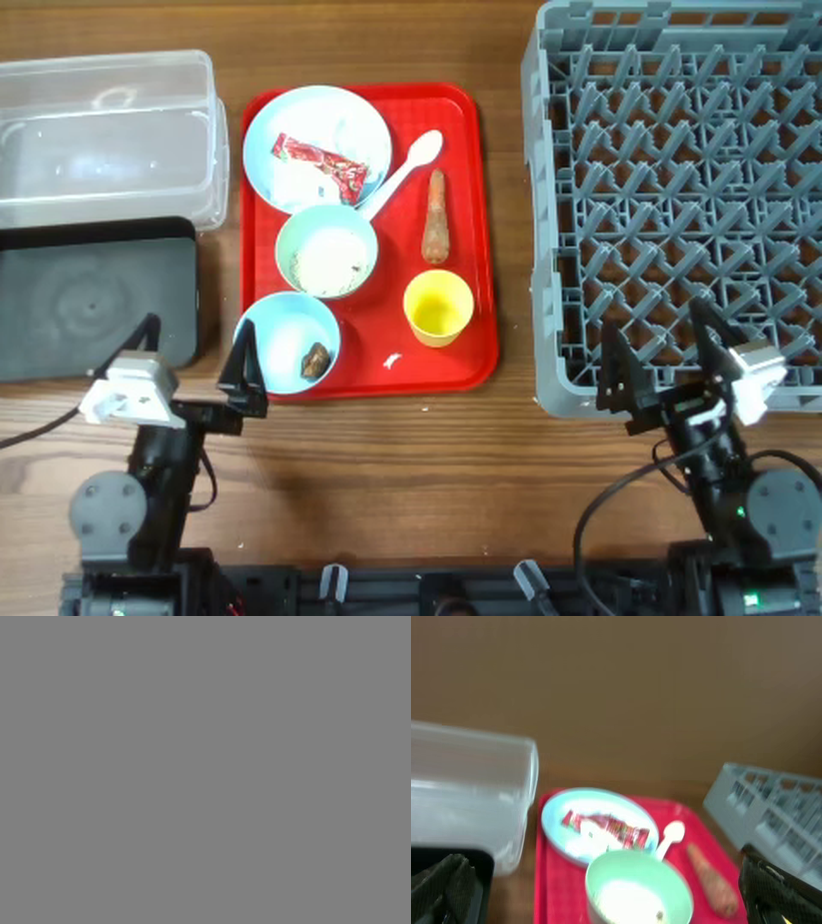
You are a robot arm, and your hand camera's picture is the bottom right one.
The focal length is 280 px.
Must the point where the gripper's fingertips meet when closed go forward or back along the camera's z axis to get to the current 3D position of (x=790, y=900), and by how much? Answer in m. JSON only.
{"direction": "back", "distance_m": 0.025}

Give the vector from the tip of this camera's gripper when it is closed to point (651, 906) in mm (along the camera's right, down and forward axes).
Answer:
(45, 127, 233)

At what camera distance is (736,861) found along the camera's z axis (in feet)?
1.564

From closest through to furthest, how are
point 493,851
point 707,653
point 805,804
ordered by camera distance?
point 493,851
point 707,653
point 805,804

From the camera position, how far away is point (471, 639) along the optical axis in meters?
0.492

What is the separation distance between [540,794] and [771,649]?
0.575 meters

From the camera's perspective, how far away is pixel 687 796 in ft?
2.126

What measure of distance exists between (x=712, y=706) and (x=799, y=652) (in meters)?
0.217

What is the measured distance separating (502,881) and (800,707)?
2.455ft

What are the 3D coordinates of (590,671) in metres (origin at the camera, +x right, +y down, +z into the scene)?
(-0.053, -0.197, 0.558)

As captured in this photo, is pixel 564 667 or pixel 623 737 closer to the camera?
pixel 564 667

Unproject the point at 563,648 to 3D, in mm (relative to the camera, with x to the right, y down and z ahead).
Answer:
(-101, -234, 529)

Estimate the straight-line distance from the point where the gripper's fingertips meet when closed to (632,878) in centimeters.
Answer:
27.7

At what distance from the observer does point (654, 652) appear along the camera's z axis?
565mm

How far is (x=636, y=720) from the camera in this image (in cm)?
62.6

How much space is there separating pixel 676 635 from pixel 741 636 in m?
0.140

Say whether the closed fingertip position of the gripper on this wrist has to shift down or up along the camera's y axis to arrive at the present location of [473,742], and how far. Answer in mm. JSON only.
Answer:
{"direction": "up", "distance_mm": 76}

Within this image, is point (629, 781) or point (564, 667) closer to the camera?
point (564, 667)

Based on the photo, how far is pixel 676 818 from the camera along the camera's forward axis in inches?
21.46

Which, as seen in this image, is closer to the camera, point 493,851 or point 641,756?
point 493,851

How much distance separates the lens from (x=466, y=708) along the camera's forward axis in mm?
543

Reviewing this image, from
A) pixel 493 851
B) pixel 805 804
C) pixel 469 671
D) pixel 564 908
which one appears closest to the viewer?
pixel 564 908

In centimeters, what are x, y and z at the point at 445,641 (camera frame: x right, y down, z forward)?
(-30.7, -23.2, 48.4)

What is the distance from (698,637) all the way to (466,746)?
483mm

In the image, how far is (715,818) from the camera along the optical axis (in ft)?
1.914

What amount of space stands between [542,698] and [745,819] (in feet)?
1.488

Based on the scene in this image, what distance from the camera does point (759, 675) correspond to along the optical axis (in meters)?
0.631
